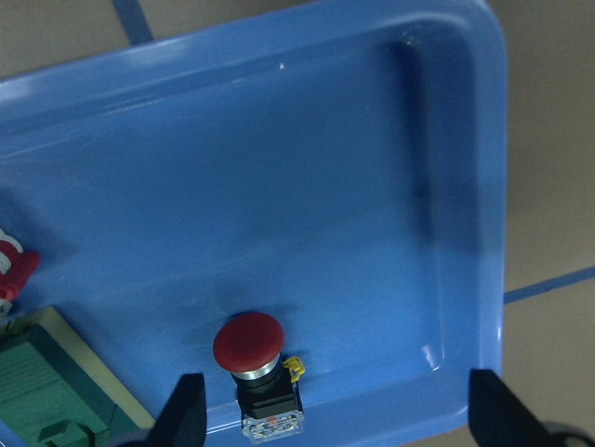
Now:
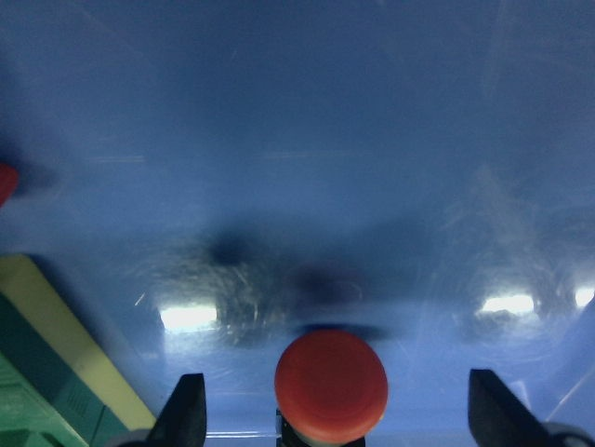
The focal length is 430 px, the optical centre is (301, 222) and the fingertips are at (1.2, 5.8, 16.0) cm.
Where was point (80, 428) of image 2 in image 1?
[102, 417]
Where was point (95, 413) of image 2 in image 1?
[109, 408]
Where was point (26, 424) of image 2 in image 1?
[65, 415]
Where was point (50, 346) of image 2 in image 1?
[73, 359]
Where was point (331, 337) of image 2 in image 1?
[243, 316]
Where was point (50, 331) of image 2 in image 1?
[71, 350]
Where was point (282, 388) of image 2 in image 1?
[217, 351]
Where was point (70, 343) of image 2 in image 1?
[85, 359]
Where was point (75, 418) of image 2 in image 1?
[97, 409]
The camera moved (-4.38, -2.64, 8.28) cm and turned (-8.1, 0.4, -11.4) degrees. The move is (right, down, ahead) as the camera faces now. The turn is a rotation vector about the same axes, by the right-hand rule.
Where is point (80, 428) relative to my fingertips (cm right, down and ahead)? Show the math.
Match in image 1: (102, 417)
Lens distortion: small
With the camera's turn undone = (102, 417) rotated by (8.1, -0.4, 11.4) degrees = (80, 308)
Shift in y = 308 - 428 = -120 px
Pixels from centre = 308 - 222 = 86 px
Depth = (focal length × move down - pixels from centre × move ahead) / shift = (430 × (-2.64) - 86 × 8.28) / (-120) = (-1135.2 - 712.08) / (-120) = -1847.28 / (-120) = 15.4 cm
Right of the camera = (x - centre x) × depth / focal length = (80 - 301) × 15.4 / 430 = -7.9 cm
Down from the camera = (y - centre y) × depth / focal length = (428 - 222) × 15.4 / 430 = 7.4 cm
From the fingertips = (right, down, depth) - fingertips = (-7.9, 7.4, 15.4) - (1.2, 5.8, 16.0) = (-9.1, 1.6, -0.6) cm
Between the fingers? no
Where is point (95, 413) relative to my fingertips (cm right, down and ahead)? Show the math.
Match in image 1: (109, 408)
Lens distortion: small
With the camera's turn undone = (109, 408) rotated by (8.1, -0.4, 11.4) degrees = (88, 301)
Shift in y = 301 - 413 = -112 px
Pixels from centre = 301 - 222 = 79 px
Depth = (focal length × move down - pixels from centre × move ahead) / shift = (430 × (-2.64) - 79 × 8.28) / (-112) = (-1135.2 - 654.12) / (-112) = -1789.32 / (-112) = 16.0 cm
Right of the camera = (x - centre x) × depth / focal length = (95 - 301) × 16.0 / 430 = -7.7 cm
Down from the camera = (y - centre y) × depth / focal length = (413 - 222) × 16.0 / 430 = 7.1 cm
From the fingertips = (right, down, depth) - fingertips = (-7.7, 7.1, 16.0) - (1.2, 5.8, 16.0) = (-8.9, 1.3, 0.0) cm
Between the fingers? no
